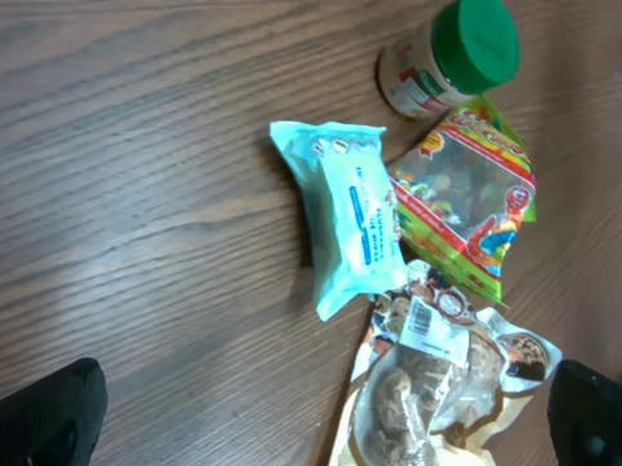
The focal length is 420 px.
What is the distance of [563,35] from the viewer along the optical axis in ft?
1.643

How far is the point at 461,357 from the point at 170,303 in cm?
19.9

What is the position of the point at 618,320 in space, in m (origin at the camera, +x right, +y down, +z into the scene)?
(0.382, 0.109, 0.508)

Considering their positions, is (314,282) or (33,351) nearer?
(33,351)

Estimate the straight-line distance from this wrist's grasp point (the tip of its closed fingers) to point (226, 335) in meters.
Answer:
0.172

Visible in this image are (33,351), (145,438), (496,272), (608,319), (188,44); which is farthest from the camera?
(608,319)

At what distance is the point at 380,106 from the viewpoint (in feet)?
1.107

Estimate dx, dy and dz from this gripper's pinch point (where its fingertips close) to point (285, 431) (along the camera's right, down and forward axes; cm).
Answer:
(-1.8, 9.4, 17.6)

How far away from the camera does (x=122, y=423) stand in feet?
0.217

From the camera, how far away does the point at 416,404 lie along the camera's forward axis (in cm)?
28.4

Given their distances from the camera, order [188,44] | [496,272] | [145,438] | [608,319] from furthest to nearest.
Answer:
1. [608,319]
2. [496,272]
3. [188,44]
4. [145,438]

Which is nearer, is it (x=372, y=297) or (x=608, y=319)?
(x=372, y=297)

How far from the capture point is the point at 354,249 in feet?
0.827

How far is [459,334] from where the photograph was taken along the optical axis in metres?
0.301

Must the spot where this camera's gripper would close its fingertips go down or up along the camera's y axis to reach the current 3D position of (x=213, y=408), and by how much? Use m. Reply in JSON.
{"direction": "down", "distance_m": 0.070}

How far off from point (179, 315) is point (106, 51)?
0.506ft

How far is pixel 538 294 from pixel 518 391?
145 millimetres

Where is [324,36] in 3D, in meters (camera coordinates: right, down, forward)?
(0.010, -0.147, 0.316)

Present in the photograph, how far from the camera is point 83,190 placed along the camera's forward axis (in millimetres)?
225

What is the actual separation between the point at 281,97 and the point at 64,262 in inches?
6.65

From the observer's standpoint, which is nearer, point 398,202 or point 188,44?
point 188,44

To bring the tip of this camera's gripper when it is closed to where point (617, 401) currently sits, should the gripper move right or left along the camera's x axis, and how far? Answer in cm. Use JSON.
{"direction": "right", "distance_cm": 5.4}

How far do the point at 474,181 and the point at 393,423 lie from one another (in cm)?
18.3

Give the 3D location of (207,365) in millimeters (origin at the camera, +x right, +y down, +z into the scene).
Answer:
(-61, 78, 250)

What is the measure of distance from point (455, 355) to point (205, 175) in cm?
20.8

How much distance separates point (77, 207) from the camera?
0.730ft

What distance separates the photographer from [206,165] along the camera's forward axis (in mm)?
260
